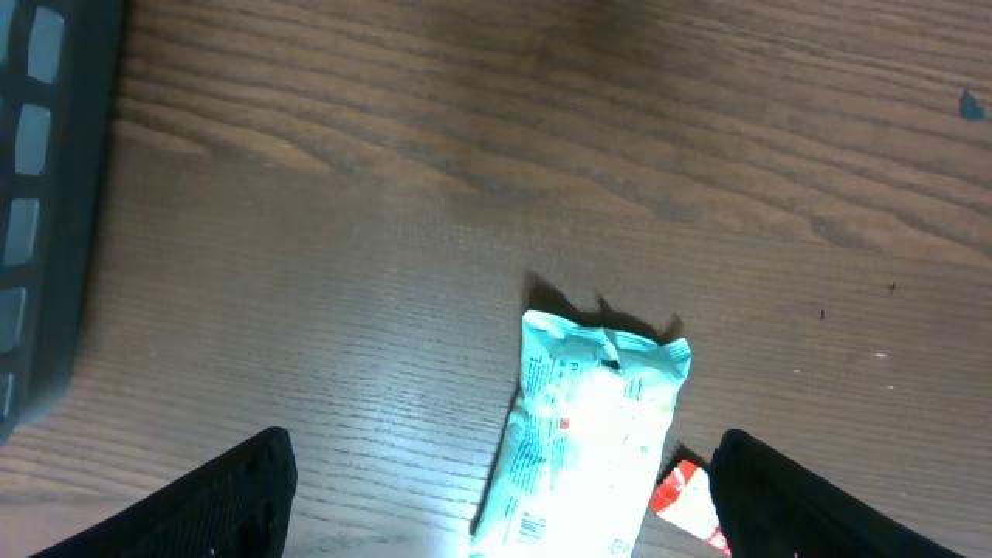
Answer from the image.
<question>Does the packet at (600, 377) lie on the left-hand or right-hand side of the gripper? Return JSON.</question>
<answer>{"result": "right"}</answer>
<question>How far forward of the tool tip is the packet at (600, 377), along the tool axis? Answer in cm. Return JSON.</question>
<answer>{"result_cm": 12}</answer>
